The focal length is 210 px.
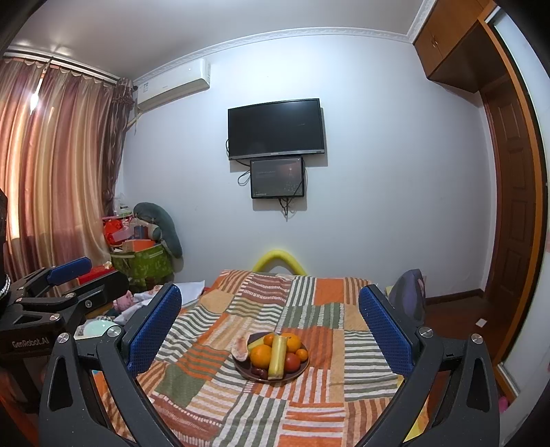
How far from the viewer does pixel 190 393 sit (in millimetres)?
332

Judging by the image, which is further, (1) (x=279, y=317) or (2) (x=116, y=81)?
(2) (x=116, y=81)

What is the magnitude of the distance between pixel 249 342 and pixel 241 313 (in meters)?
0.183

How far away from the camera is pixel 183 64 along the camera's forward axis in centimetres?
154.7

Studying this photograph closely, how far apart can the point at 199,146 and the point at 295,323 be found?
159.9cm

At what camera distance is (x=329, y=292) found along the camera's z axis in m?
0.761

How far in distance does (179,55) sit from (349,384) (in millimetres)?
2610

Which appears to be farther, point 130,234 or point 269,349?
point 130,234

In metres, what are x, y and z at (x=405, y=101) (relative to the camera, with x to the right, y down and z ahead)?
(1.120, -1.033, 1.241)

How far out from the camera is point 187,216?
5.861ft

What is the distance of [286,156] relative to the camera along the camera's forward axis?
1481 millimetres

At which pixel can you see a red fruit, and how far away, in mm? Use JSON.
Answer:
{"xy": [292, 361], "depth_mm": 422}

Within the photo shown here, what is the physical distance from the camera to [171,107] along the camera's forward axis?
169.3 cm

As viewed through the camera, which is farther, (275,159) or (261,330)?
(275,159)

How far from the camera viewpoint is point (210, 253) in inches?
70.34

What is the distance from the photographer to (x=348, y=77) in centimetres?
132.3

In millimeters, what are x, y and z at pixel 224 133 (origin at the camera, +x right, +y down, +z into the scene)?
(-368, -775, 1616)

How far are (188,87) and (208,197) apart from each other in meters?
1.078
